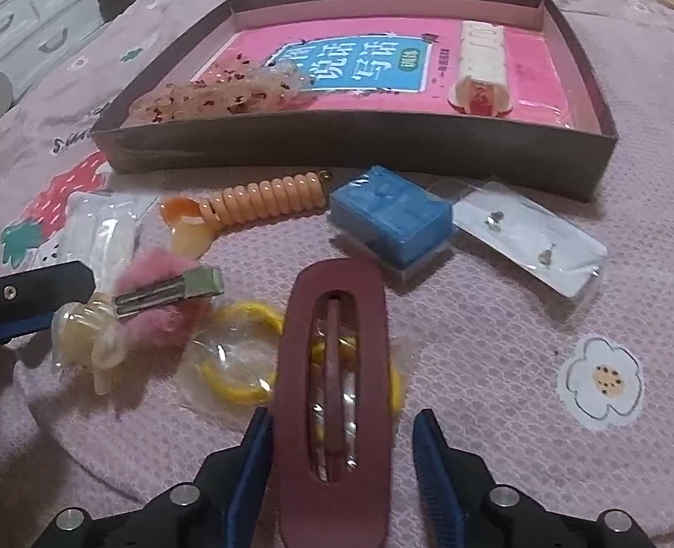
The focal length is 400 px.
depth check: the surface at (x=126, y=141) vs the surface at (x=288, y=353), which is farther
surface at (x=126, y=141)

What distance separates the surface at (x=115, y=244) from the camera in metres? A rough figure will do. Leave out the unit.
0.20

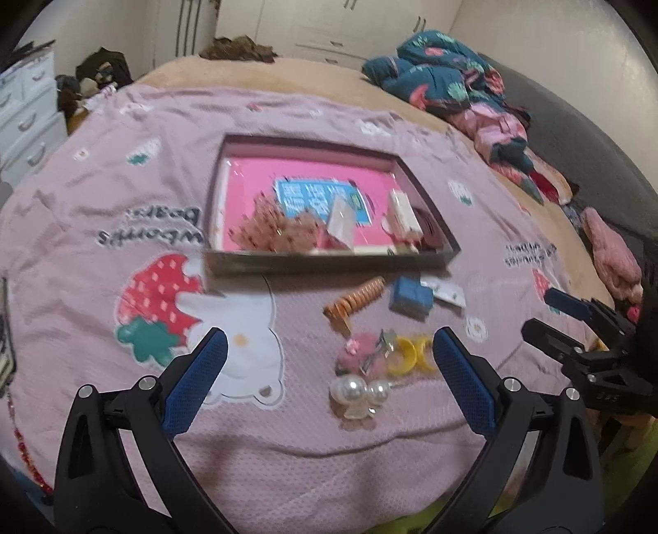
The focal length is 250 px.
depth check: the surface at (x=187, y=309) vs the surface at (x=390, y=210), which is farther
surface at (x=390, y=210)

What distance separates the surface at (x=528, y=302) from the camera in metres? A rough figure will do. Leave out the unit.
0.32

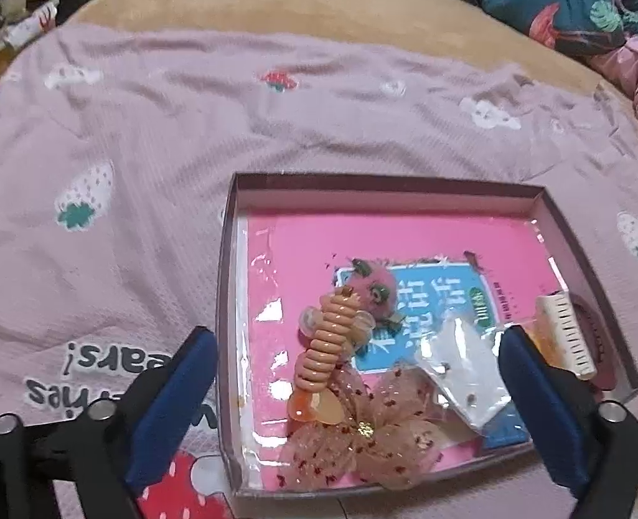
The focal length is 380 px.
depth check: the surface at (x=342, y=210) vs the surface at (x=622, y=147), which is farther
surface at (x=622, y=147)

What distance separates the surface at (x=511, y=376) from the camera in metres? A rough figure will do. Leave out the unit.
0.09

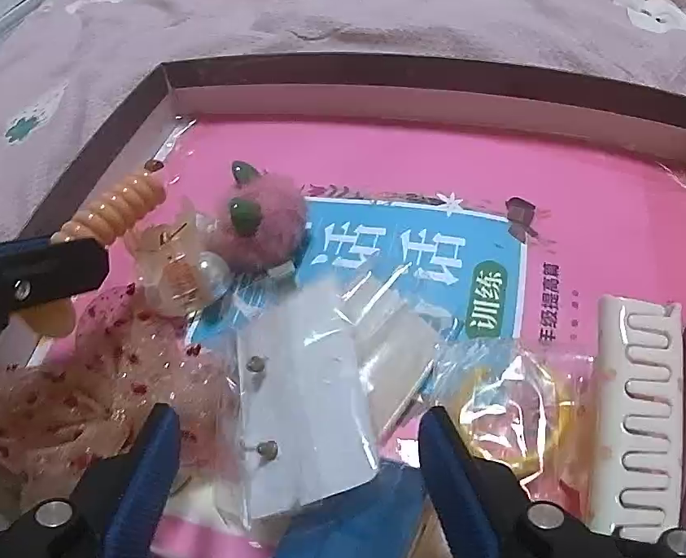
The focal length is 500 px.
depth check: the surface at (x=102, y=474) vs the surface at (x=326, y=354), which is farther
surface at (x=326, y=354)

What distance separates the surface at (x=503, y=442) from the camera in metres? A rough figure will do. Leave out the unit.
0.14

